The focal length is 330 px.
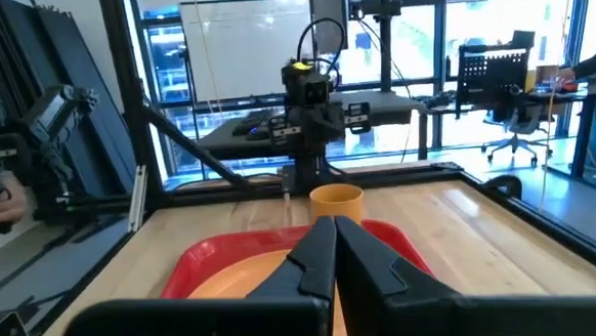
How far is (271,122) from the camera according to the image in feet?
1.88

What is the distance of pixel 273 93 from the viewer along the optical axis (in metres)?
3.09

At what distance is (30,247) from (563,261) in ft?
9.65

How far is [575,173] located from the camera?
2827 millimetres

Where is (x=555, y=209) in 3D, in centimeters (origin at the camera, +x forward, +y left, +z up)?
(232.1, -184.2, -29.7)

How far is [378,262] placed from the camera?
72mm

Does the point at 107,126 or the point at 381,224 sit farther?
the point at 107,126

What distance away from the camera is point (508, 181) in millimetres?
676

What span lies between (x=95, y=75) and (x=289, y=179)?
104.92 inches

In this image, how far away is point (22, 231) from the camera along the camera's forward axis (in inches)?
101.19

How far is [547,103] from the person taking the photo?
7.464ft

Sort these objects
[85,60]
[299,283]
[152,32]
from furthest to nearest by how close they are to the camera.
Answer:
[152,32]
[85,60]
[299,283]

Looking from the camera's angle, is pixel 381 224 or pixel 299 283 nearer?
pixel 299 283

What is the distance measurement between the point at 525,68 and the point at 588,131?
99.2 cm

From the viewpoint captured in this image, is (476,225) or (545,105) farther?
(545,105)

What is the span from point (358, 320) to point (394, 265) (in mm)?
17

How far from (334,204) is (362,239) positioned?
0.38 m

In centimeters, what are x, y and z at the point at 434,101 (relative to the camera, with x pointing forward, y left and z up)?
(242.2, -100.2, 48.2)

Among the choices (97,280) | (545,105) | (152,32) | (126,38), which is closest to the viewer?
(97,280)

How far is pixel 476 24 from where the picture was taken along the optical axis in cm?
339.9

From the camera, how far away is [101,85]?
2808 mm

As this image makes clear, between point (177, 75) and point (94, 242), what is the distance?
2928mm

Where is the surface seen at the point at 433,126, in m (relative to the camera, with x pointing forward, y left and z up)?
(3.520, -1.445, 0.439)
